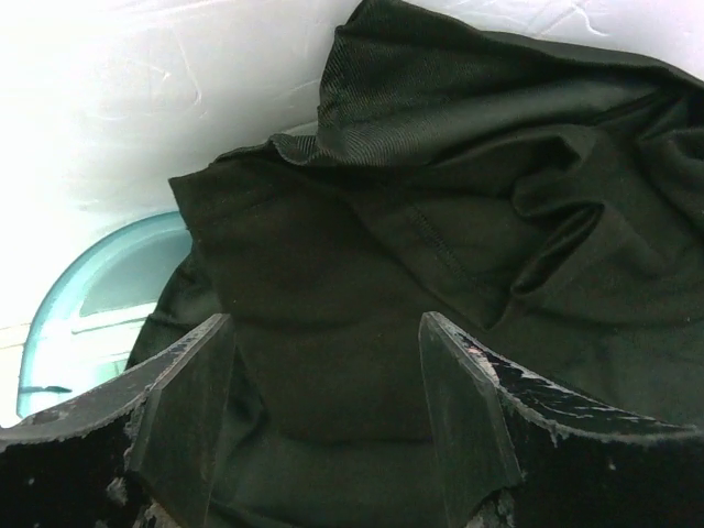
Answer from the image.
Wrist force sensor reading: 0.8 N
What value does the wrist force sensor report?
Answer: 0.8 N
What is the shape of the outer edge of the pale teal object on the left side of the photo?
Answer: The visible outer edge of the pale teal object is curved, like part of a circle.
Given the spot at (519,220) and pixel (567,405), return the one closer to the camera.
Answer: Pixel (567,405) is closer to the camera.
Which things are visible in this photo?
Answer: The photo shows dark fabric, two black gripper fingers, a pale teal object with a rounded edge, and a white surface.
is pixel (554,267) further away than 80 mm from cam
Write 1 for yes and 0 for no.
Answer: 1
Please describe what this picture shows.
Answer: The picture shows a dark, crumpled piece of fabric lying between and beyond two worn black gripper fingers, with a pale teal, round-edged object to the left and a white surface behind.
